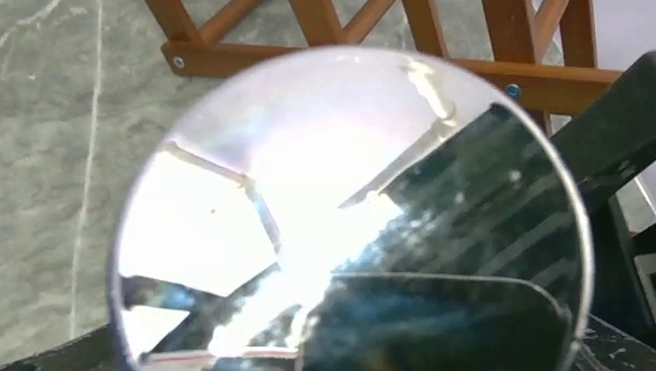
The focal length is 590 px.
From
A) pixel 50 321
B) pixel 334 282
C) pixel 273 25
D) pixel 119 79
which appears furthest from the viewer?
pixel 273 25

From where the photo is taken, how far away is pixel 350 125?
0.079 m

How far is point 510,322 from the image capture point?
70 millimetres

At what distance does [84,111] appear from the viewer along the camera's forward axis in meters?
0.353

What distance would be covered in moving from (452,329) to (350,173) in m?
0.024

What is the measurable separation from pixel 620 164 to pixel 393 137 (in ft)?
0.323

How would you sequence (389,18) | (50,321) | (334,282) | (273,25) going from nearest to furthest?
(334,282) < (50,321) < (273,25) < (389,18)

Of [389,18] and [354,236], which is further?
[389,18]

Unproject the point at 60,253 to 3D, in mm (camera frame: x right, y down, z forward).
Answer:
(-134, 35, 316)

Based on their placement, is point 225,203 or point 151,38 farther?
point 151,38

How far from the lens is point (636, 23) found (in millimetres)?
524

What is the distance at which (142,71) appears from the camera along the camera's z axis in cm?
37.7

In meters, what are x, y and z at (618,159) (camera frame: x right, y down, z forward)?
(0.077, -0.007, 0.146)

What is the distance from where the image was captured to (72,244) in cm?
32.0

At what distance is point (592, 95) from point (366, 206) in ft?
0.680

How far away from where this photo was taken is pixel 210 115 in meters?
0.081

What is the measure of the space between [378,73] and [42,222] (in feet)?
0.936

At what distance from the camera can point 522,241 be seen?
0.240 ft

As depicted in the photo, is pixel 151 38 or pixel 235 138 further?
pixel 151 38

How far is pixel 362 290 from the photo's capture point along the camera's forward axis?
0.244 ft

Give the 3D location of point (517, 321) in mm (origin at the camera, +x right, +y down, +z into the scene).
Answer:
(24, 17, 70)

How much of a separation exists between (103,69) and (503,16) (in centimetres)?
23.9

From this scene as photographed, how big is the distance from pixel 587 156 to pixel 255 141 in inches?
4.37
